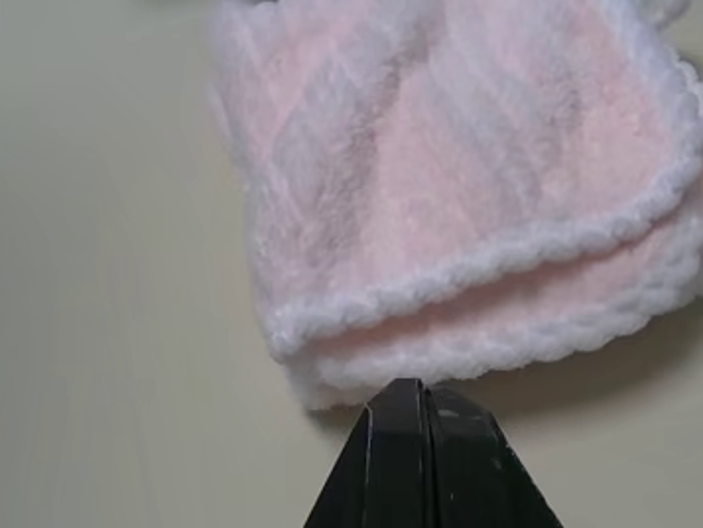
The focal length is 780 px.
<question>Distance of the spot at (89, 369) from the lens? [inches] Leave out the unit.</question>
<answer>8.1</answer>
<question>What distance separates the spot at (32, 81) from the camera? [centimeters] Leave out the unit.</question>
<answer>30.5</answer>
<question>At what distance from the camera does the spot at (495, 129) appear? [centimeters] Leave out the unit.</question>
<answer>17.6</answer>
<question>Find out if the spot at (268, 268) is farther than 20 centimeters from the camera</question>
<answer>nope</answer>
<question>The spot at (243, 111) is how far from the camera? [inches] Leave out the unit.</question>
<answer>7.9</answer>
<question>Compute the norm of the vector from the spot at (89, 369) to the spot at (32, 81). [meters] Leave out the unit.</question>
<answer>0.150</answer>
